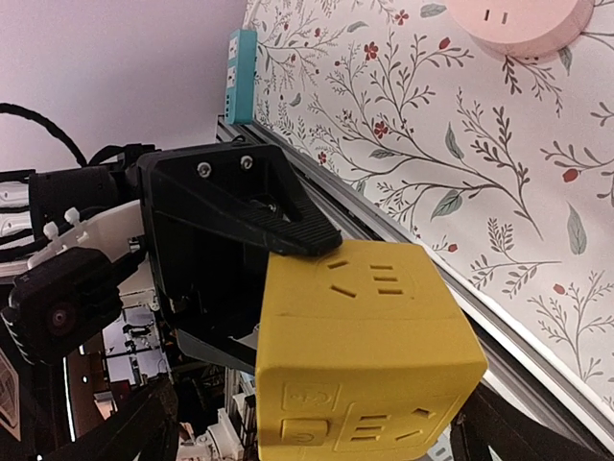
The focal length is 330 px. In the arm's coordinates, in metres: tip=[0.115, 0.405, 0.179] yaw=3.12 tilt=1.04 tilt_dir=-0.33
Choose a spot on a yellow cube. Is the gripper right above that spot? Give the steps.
Yellow cube: pixel (371, 359)
Where the gripper would land: (529, 281)
Error right in the image: about 0.023 m (measured parallel to the ground, though from here the point appears left of the landing spot)
Error up in the image: about 0.027 m (measured parallel to the ground, though from here the point appears below the landing spot)
Image right, in the arm's axes = (cos(yaw), sin(yaw)) = (cos(3.12), sin(3.12)) = (-1.000, 0.022)
Image up, in the arm's axes = (-sin(yaw), cos(yaw)) = (-0.022, -1.000)
Move = error right * image right + error up * image up = 0.023 * (-1.000, 0.022) + 0.027 * (-0.022, -1.000) = (-0.024, -0.026) m
New position = tip + move = (0.115, 0.405) + (-0.024, -0.026) = (0.091, 0.379) m
Distance to move = sqrt((-0.024)^2 + (-0.026)^2) = 0.035 m
Lined up (within 0.02 m)? 0.035 >= 0.02, so no
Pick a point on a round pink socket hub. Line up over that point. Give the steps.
Round pink socket hub: pixel (514, 28)
Where the gripper would land: (529, 281)
Error right in the image: about 0.003 m
Error up in the image: about 0.154 m
Image right, in the arm's axes = (cos(yaw), sin(yaw)) = (cos(3.12), sin(3.12)) = (-1.000, 0.022)
Image up, in the arm's axes = (-sin(yaw), cos(yaw)) = (-0.022, -1.000)
Move = error right * image right + error up * image up = 0.003 * (-1.000, 0.022) + 0.154 * (-0.022, -1.000) = (-0.006, -0.154) m
New position = tip + move = (0.115, 0.405) + (-0.006, -0.154) = (0.109, 0.251) m
Distance to move = sqrt((-0.006)^2 + (-0.154)^2) = 0.154 m
Already lined up (within 0.02 m)? 0.154 >= 0.02, so no
